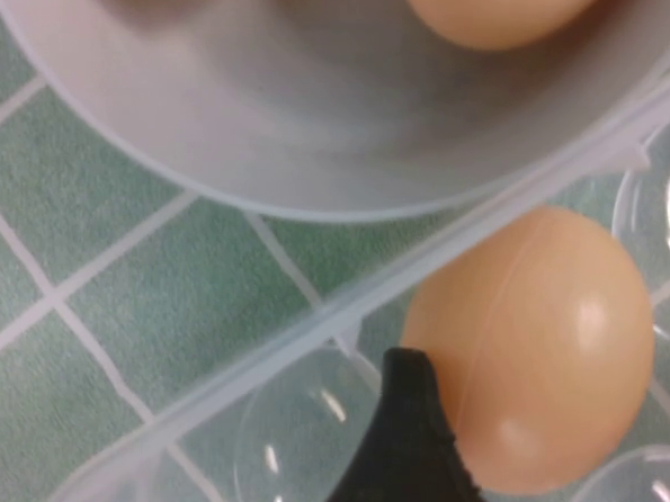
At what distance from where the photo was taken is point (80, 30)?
0.129 meters

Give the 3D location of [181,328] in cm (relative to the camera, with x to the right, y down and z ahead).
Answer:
(-3.7, 1.9, 16.8)

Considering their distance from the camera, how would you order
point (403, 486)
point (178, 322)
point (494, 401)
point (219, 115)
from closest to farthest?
point (403, 486)
point (494, 401)
point (219, 115)
point (178, 322)

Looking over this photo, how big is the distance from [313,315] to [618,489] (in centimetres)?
8.0

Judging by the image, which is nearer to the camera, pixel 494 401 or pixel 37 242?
pixel 494 401

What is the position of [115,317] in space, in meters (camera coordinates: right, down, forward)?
(-0.054, 0.017, 0.170)

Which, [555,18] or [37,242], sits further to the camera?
[37,242]

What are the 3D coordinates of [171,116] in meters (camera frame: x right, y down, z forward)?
(-0.031, -0.026, 0.131)

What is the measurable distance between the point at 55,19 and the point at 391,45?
0.229 ft

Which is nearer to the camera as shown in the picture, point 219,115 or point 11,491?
point 219,115

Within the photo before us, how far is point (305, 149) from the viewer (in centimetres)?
14.6

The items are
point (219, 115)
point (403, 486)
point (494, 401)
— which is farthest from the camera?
point (219, 115)

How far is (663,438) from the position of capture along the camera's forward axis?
15.7cm

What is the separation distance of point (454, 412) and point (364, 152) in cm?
5.9

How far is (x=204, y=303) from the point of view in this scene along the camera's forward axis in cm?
16.7

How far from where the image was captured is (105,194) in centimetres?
16.8

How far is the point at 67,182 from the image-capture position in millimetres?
169

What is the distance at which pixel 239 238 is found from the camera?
0.165 meters

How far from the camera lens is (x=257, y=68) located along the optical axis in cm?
15.6

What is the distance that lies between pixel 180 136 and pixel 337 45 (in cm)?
4.9

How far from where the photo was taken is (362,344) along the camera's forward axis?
0.161m

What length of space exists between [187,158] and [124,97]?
0.74 inches
